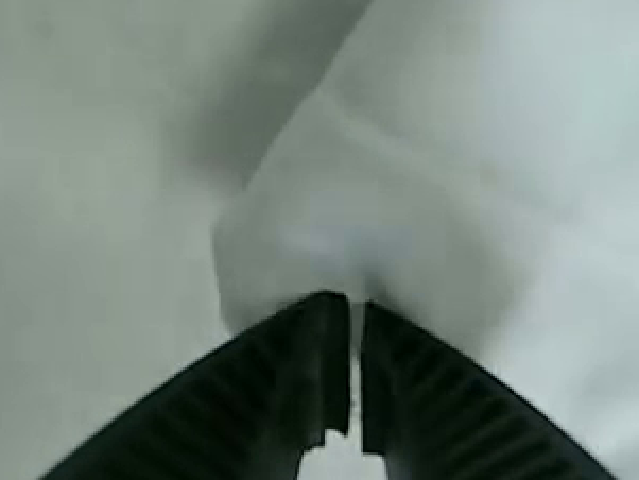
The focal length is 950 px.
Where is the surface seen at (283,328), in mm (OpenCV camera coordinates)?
(-5, 11, 125)

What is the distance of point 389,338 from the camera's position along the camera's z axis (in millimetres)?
124

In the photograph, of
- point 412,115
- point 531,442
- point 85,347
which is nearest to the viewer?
point 531,442

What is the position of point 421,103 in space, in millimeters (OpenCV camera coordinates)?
(13, -18, 123)

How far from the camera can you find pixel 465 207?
12.8 cm

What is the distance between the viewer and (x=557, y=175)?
12.4 cm

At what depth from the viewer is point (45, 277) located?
14.3 cm

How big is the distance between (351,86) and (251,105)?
0.045ft

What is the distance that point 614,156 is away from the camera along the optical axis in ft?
0.401

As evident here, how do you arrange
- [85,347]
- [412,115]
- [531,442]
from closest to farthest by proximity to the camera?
[531,442]
[412,115]
[85,347]

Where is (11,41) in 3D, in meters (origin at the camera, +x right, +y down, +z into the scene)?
(-0.040, -0.026, 0.128)

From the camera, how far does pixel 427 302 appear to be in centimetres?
13.4

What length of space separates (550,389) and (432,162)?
4.0 centimetres

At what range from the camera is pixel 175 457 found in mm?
101

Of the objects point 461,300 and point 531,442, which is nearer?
point 531,442

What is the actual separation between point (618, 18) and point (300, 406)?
0.204 ft

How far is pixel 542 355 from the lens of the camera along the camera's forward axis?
0.448ft

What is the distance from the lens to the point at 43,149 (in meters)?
0.134

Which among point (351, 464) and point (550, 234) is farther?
point (351, 464)

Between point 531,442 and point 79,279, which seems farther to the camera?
point 79,279

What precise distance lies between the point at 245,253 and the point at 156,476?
4.3 cm

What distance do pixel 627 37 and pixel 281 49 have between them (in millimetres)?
44
